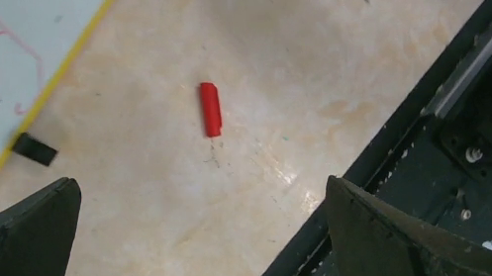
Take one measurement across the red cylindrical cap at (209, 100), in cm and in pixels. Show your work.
True span ~ 4.3 cm
Endpoints: (206, 82), (215, 135)
Apparent span = sqrt((215 - 206)**2 + (135 - 82)**2) = 54 px
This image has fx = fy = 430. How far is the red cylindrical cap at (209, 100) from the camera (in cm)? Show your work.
Distance = focal length * true span / apparent span = 430 * 4.3 / 54 = 34.2 cm
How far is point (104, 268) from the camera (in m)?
0.31
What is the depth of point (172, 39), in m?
0.34
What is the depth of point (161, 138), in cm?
33.0
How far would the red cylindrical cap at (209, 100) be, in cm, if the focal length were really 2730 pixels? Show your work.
Distance = focal length * true span / apparent span = 2730 * 4.3 / 54 = 217.4 cm
